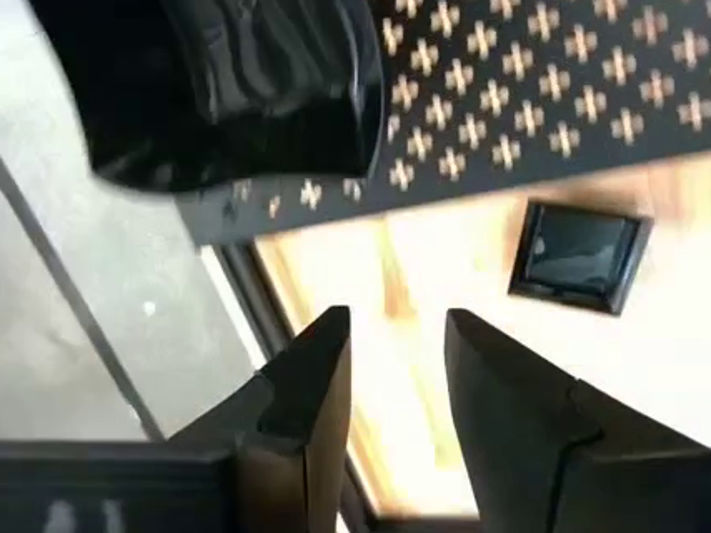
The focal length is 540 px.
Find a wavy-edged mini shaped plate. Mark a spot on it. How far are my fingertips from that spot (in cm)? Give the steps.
Where the fingertips would meet: at (409, 338), depth ≈ 11.0 cm
Wavy-edged mini shaped plate: at (240, 55), depth ≈ 16.8 cm
Forward = object depth - fingertip depth = 16.8 - 11.0 = 5.8 cm
Right of the fingertips ≈ -4.7 cm
Down from the fingertips ≈ -7.8 cm
Total distance = sqrt(forward^2 + right^2 + down^2) = sqrt(5.8^2 + (-4.7)^2 + (-7.8)^2) = 10.8 cm
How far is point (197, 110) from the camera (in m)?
0.178
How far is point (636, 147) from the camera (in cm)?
14.7
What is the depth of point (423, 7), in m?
0.149
